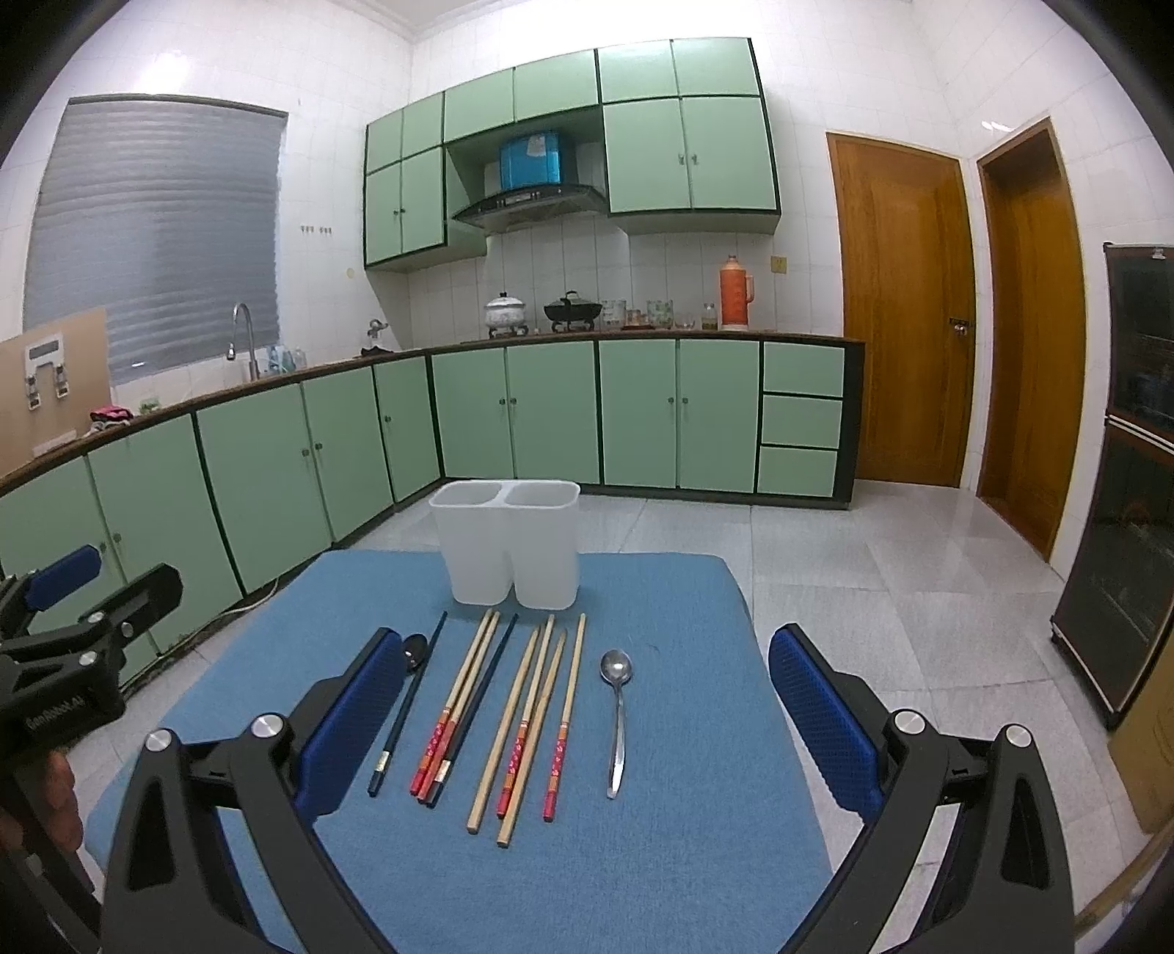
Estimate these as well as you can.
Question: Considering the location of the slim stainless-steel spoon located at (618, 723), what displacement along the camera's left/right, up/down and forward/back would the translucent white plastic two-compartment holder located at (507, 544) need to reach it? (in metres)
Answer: Right: 0.103 m, down: 0.125 m and back: 0.132 m

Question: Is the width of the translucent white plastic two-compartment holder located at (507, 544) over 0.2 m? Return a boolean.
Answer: False

